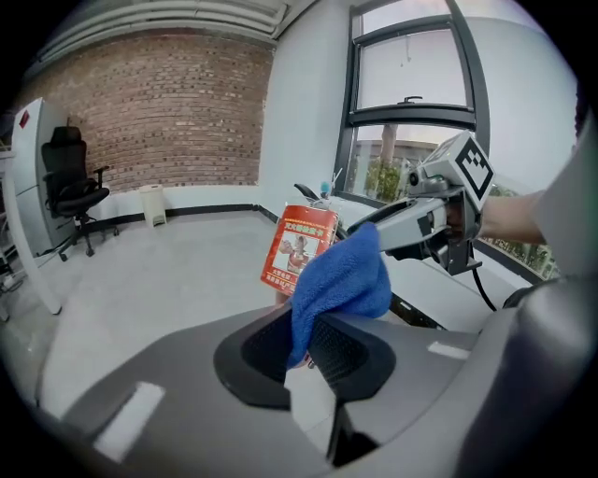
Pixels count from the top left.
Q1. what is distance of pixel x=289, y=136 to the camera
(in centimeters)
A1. The distance between the lens and pixel x=289, y=136 is 109.8 centimeters.

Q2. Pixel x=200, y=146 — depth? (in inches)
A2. The distance from the camera to pixel x=200, y=146 is 50.2 inches.

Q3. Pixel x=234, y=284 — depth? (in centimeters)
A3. In this image, the depth of pixel x=234, y=284 is roughly 63.7 centimeters.

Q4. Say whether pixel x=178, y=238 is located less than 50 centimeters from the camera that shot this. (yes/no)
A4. no

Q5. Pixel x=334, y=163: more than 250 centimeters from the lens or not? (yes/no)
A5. no

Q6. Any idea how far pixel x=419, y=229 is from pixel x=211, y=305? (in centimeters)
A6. Taking depth into account, pixel x=419, y=229 and pixel x=211, y=305 are 67.9 centimeters apart.

